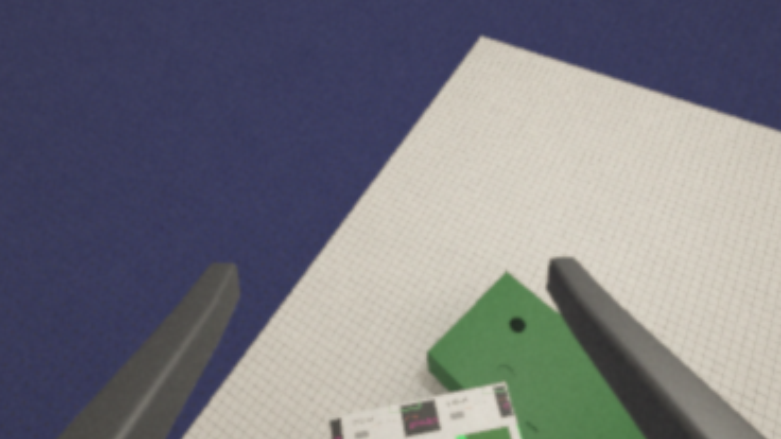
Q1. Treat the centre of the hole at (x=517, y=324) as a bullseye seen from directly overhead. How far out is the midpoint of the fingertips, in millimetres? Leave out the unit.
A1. 173

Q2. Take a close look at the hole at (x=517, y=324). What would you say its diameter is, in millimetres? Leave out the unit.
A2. 18

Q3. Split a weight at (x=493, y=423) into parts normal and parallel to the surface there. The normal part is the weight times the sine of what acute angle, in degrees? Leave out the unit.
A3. 90

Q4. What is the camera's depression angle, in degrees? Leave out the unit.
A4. 59

